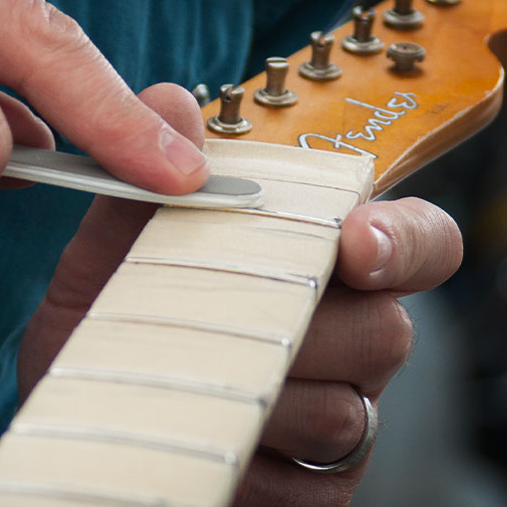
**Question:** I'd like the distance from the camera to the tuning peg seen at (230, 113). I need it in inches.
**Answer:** approximately 13 inches

